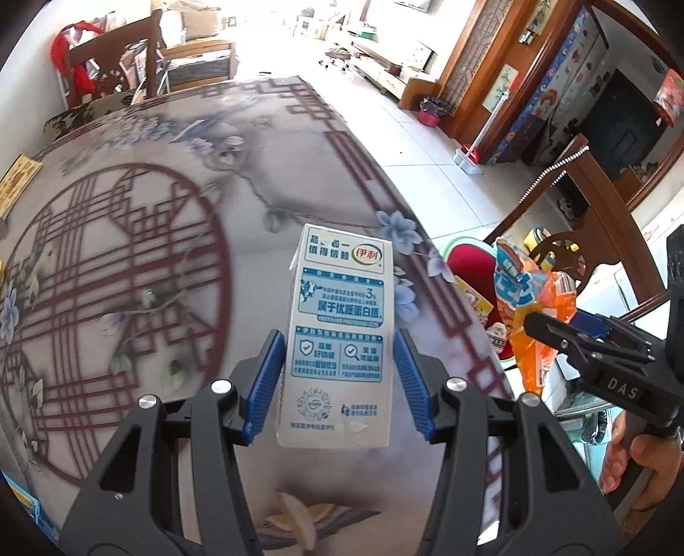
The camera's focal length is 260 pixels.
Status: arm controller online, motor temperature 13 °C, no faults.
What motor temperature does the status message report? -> 13 °C
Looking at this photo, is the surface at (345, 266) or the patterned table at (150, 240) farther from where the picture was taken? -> patterned table at (150, 240)
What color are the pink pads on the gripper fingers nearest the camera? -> They're blue, not pink.
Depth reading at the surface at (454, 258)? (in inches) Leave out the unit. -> 19.2
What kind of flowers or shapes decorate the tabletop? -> Bluish flowers and dark red latticework
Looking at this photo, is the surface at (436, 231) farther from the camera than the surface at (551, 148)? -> No.
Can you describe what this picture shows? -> A gripper with two fingers is positioned around a white and blue carton on a decorated table, while a hand at the right holds another black gripper near an orange package in a home.
